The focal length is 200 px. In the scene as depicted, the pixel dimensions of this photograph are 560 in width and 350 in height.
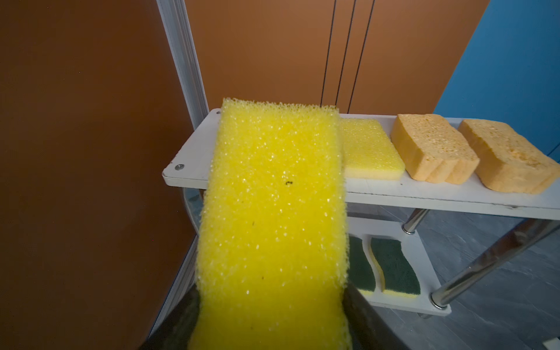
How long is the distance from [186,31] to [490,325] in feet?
2.952

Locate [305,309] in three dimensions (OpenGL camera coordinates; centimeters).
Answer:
(1.3, -5.1, -7.8)

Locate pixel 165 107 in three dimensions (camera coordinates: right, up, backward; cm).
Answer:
(-24.8, 13.8, -45.5)

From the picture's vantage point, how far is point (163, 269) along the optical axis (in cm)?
49.1

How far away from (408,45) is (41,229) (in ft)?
2.227

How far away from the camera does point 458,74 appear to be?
435mm

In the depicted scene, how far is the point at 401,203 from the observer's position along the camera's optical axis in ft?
0.734

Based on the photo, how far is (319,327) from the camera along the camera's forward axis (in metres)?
0.076

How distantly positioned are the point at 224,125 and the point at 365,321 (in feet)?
0.326

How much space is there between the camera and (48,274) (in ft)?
0.831

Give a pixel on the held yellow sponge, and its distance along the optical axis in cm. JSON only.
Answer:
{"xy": [273, 212], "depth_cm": 8.9}

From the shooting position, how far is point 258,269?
81mm

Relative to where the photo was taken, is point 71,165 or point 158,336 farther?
point 71,165

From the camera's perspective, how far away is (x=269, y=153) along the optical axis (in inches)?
3.95

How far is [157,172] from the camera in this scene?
446 mm

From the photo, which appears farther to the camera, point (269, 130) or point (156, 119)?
point (156, 119)

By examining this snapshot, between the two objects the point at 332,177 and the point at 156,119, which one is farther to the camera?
the point at 156,119

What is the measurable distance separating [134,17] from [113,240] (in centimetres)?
37.3
